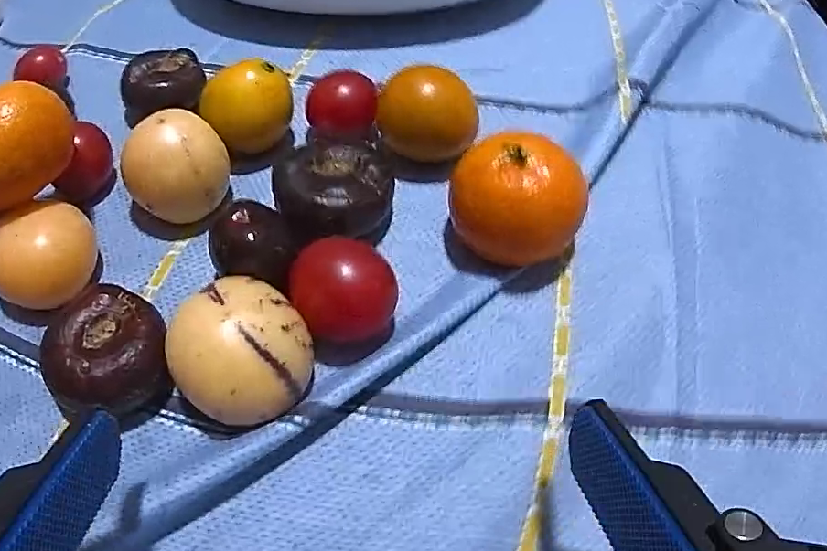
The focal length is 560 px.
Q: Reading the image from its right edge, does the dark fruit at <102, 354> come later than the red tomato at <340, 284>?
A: Yes.
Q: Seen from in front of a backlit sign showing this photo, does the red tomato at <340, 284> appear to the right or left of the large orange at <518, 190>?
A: Left.
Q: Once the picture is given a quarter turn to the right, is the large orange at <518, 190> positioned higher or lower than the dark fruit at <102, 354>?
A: Lower.
